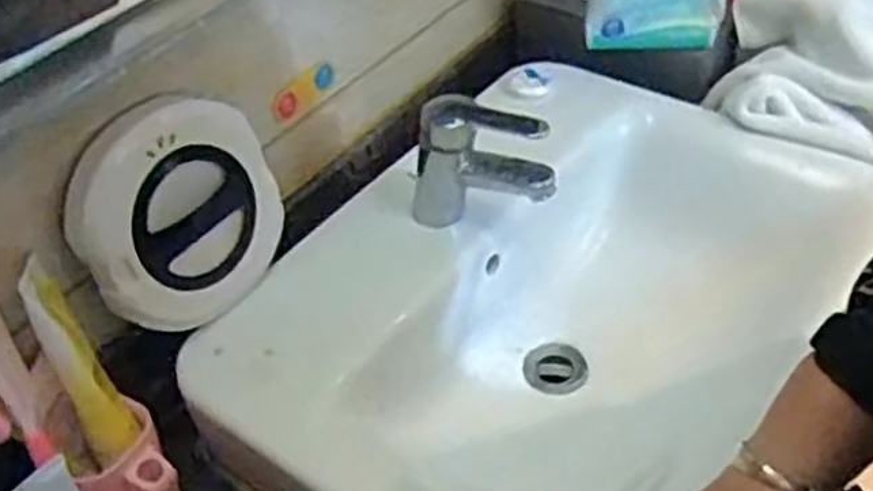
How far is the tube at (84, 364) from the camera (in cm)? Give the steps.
Edges: (26, 260), (123, 455)
True span: about 15.8 cm
Apparent span = sqrt((123 - 26)^2 + (455 - 260)^2) = 218 px
Focal length: about 920 px
Distance from the camera = focal length * true span / apparent span = 920 * 15.8 / 218 = 66.7 cm
